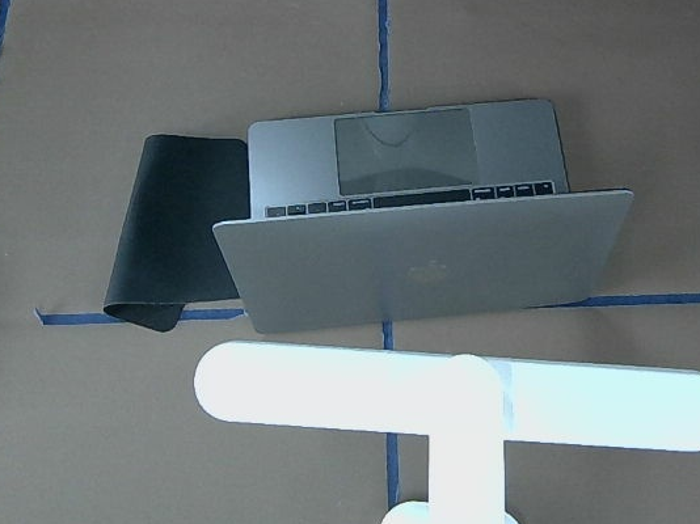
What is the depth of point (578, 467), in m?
0.78
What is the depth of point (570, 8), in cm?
97.8
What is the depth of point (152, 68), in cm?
92.8
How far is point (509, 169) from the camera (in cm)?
88.6
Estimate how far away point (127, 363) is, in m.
0.81
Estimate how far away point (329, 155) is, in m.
0.88
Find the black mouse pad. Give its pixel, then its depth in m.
(169, 257), 0.839 m
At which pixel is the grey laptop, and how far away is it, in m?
(357, 222), 0.650 m
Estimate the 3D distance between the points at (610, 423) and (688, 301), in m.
0.41
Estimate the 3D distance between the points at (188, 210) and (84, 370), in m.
0.17
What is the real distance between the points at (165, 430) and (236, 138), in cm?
28.7
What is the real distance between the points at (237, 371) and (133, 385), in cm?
38.4
